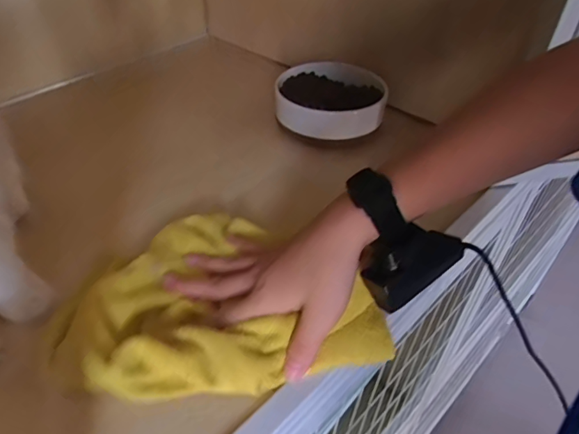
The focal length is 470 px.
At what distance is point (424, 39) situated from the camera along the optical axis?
1.897 ft

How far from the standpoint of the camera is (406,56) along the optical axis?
637 millimetres

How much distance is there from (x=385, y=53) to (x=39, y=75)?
0.531 m

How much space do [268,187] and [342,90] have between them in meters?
0.213

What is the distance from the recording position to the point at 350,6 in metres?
0.614

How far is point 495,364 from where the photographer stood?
1378 millimetres

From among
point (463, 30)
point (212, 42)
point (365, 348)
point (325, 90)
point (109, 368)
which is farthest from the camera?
point (212, 42)

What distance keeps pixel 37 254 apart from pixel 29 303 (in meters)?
0.122

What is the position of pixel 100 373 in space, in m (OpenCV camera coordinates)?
(-0.127, 0.105, 0.306)

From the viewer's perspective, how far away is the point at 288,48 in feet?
2.651

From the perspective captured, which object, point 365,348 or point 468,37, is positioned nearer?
point 365,348

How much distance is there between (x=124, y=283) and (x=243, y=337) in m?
0.111

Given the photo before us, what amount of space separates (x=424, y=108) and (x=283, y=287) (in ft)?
1.634

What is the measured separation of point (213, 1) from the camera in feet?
2.865

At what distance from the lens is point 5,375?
1.089 feet

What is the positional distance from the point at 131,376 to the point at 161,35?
1.931ft

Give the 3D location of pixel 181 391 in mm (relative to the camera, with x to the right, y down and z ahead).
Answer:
(-74, 120, 317)

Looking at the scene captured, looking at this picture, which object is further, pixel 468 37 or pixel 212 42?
pixel 212 42

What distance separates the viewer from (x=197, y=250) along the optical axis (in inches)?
16.41

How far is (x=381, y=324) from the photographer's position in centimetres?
35.5

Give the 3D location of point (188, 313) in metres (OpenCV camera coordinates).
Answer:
(-0.079, 0.075, 0.362)

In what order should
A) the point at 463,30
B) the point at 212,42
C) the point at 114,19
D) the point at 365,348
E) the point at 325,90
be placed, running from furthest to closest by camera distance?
1. the point at 212,42
2. the point at 114,19
3. the point at 325,90
4. the point at 463,30
5. the point at 365,348

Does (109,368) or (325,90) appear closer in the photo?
(109,368)
